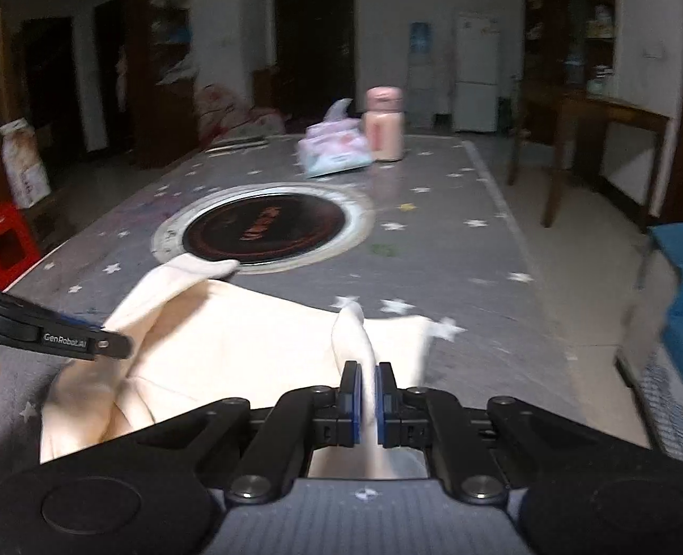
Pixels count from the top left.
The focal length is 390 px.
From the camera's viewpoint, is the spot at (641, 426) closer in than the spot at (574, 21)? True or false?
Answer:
True.
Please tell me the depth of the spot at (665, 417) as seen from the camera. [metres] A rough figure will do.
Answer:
Approx. 0.7 m.
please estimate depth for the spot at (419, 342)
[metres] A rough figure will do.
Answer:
Approx. 0.3 m.
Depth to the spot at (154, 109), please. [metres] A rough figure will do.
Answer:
Approx. 3.2 m.
